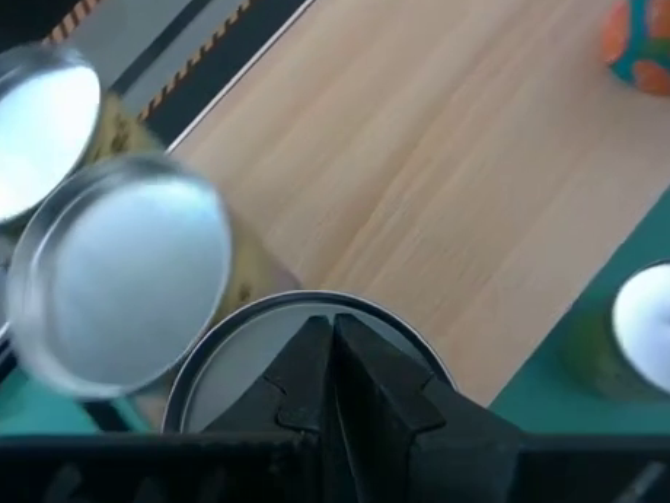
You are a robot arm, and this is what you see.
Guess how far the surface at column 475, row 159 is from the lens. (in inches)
I'd say 8.6 inches.
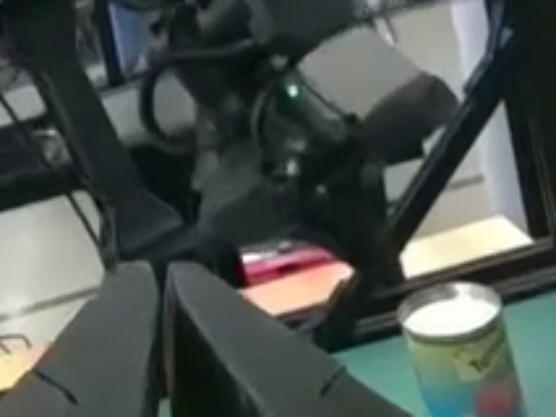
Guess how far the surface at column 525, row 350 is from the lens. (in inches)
I'd say 28.9 inches.
